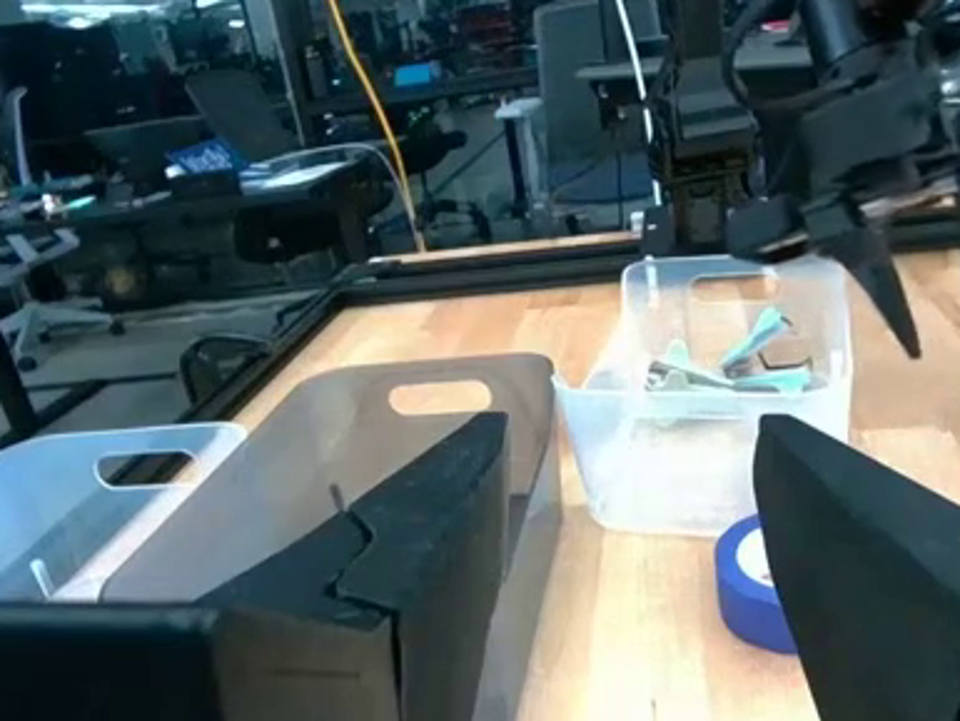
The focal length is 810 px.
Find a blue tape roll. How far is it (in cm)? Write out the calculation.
Location: (751, 607)
Endpoints: (730, 530), (763, 648)
Size in pixels = √((763 - 730)² + (648 - 530)²) = 123 px
Actual size ≈ 5.3 cm
Depth = focal length × actual size / size in pixels = 810 × 5.3 / 123 = 34.9 cm
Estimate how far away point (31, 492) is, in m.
0.418
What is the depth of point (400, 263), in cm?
92.2
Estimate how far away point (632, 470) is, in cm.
40.1
